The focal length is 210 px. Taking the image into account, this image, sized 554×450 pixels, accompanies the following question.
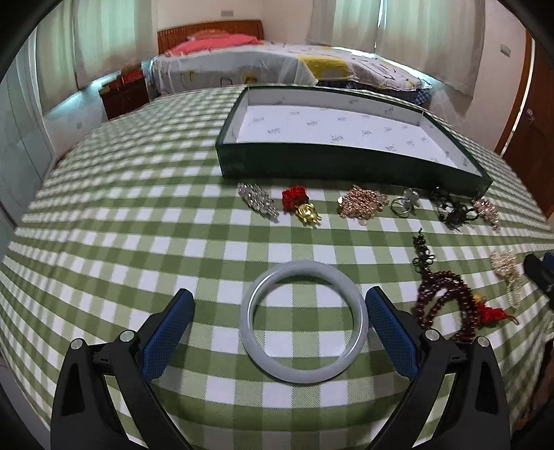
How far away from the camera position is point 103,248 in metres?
0.131

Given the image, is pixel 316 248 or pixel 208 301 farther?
pixel 316 248

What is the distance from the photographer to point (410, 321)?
0.074 metres

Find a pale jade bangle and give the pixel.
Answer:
(303, 322)

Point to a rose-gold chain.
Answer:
[362,204]

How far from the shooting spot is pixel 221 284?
122 millimetres

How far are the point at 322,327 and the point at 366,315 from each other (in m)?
0.026

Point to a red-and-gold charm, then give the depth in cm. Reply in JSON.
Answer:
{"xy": [301, 206], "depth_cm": 15.6}

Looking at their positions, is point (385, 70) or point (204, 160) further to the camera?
point (385, 70)

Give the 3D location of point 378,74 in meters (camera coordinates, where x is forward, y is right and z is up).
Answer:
(0.726, 0.472, 0.754)

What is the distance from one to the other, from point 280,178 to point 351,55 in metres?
1.490

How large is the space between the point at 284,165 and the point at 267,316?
0.118 m

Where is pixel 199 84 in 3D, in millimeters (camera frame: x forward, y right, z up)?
(881, -436, 794)

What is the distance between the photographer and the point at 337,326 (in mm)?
107

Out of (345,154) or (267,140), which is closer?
(345,154)

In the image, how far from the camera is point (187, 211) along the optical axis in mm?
157

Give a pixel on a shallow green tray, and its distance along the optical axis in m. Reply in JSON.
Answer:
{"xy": [312, 162], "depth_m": 0.168}

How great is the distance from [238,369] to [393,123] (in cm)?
39.9

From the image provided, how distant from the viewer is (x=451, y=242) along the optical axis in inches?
5.74

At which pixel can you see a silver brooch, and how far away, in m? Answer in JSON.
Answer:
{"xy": [258, 199], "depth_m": 0.163}

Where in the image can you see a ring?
[403, 204]

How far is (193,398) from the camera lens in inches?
3.06

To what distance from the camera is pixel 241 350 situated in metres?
0.098
